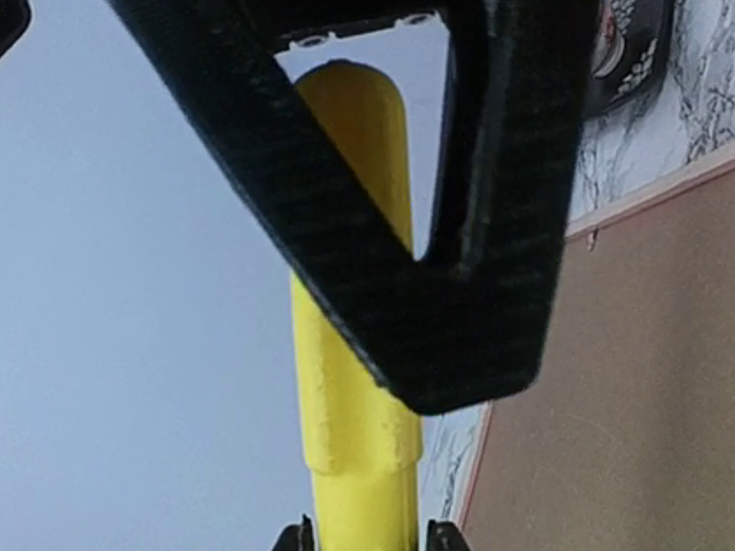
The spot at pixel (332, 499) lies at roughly 8 centimeters from the camera.
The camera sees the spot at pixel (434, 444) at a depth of 66 centimeters.
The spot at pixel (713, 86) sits 38 centimeters from the camera.
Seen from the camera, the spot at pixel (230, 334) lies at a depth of 65 centimeters.
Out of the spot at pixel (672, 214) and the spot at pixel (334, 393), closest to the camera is the spot at pixel (334, 393).
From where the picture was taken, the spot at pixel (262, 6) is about 9 centimeters away.
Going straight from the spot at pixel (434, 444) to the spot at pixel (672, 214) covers 39 centimeters.
